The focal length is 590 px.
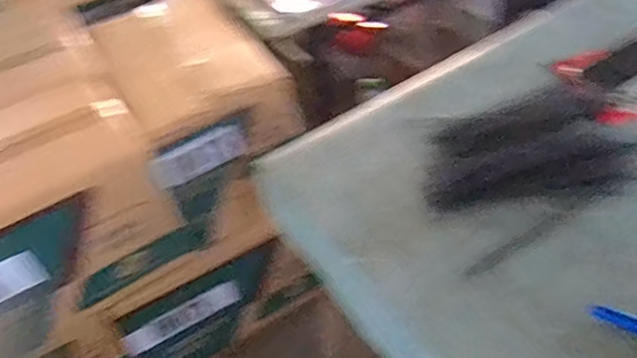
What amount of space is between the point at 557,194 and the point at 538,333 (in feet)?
0.530

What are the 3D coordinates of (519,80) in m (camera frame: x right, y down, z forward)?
(0.270, -0.132, 0.755)

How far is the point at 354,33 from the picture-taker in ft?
6.406

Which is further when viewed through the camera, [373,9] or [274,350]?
[373,9]

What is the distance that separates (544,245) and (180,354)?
3.177ft

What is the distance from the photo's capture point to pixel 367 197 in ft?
2.072

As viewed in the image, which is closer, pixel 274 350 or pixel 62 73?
pixel 62 73

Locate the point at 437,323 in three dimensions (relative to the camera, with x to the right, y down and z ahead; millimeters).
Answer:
(106, 128, 517)

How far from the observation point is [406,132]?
68.7 cm

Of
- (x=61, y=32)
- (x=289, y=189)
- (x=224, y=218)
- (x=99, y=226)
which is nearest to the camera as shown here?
(x=289, y=189)

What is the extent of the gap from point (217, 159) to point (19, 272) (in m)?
0.354

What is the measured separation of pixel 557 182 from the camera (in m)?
0.604

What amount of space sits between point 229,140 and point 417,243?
56.5cm

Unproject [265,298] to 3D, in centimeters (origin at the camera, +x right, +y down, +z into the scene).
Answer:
(-11.5, 26.9, 136.2)

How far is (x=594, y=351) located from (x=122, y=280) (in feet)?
2.851

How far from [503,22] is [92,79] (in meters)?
1.080

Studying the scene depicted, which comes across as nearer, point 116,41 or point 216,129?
point 216,129

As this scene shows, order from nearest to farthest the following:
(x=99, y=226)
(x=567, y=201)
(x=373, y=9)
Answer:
(x=567, y=201)
(x=99, y=226)
(x=373, y=9)

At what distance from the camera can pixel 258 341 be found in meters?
1.464

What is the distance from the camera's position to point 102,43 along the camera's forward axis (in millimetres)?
1240

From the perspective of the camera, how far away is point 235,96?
103.9 cm

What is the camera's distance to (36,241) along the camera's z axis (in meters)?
1.007

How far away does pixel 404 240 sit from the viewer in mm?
586
